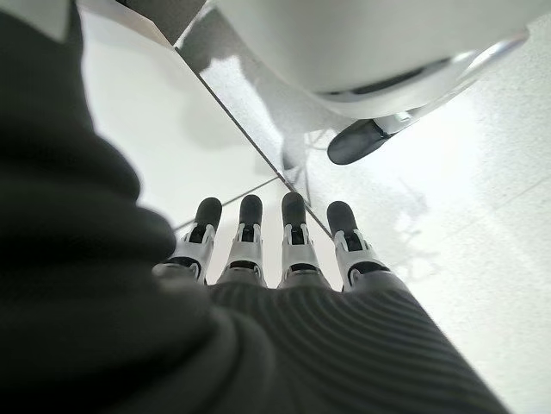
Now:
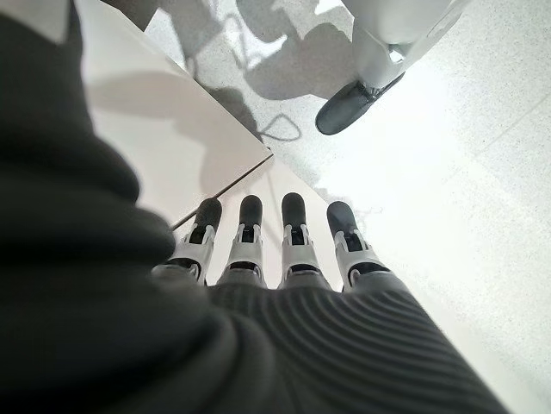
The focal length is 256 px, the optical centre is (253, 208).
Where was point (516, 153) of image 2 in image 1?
[539, 213]
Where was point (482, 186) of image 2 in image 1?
[498, 243]
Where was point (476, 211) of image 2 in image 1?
[489, 268]
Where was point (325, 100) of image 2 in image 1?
[337, 132]
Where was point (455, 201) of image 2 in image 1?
[467, 254]
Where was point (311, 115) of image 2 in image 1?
[323, 145]
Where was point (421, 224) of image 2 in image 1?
[426, 272]
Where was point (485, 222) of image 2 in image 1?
[498, 281]
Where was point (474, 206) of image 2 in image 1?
[487, 263]
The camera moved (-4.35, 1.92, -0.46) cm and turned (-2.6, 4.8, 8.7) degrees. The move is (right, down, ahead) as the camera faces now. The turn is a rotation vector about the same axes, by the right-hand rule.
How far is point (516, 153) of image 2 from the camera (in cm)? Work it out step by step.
Same point in image 1: (539, 213)
Lens distortion: too large to triangulate
Estimated depth ≈ 48.0 cm
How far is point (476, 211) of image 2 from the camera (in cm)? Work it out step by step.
Same point in image 1: (489, 268)
Lens distortion: small
Without the rotation = (489, 268) rotated by (2.6, -4.8, -8.7) degrees = (456, 220)
Disparity in x = 456 - 476 = -20 px
Pixels from centre = 456 - 253 = 203 px
Depth = (focal length * move right - pixels from centre * move ahead) / disparity = (256 * (-4.35) - 203 * (-0.46)) / (-20) = (-1113.6 - (-93.38)) / (-20) = -1020.22 / (-20) = 51.0 cm
